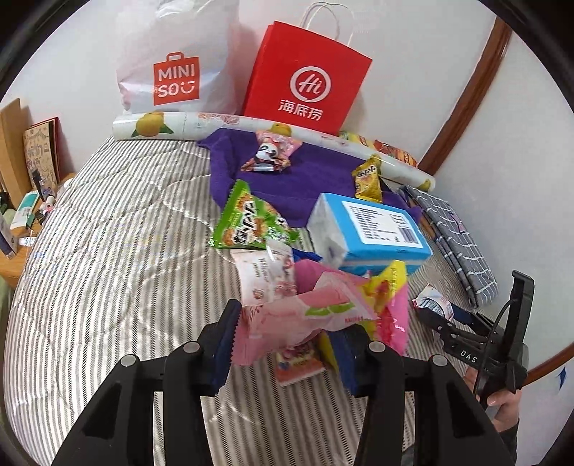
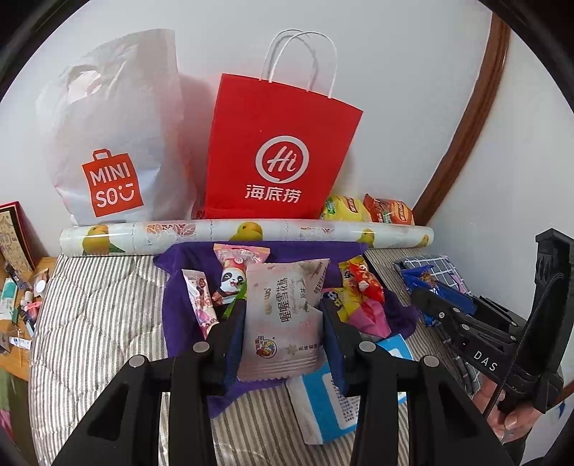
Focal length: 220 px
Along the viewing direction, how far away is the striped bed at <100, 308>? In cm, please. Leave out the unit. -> 22.1
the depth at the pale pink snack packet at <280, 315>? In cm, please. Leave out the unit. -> 10.1
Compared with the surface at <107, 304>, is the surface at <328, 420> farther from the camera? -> nope
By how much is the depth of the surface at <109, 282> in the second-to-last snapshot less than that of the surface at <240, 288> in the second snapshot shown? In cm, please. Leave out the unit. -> 10.4
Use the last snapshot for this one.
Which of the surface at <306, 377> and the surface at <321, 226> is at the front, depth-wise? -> surface at <306, 377>
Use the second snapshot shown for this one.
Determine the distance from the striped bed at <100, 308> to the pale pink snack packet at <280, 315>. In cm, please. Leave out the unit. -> 28.3
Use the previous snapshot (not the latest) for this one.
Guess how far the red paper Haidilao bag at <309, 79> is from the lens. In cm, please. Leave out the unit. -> 34.6
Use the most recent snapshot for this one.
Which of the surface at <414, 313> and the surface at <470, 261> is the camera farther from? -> surface at <470, 261>
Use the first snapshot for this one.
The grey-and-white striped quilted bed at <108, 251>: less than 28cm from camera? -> yep
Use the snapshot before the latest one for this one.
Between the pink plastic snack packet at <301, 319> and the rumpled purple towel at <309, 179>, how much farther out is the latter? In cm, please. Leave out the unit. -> 28.3
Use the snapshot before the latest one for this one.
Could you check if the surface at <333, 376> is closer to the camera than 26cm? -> yep
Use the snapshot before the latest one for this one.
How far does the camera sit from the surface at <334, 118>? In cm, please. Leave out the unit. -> 42.7
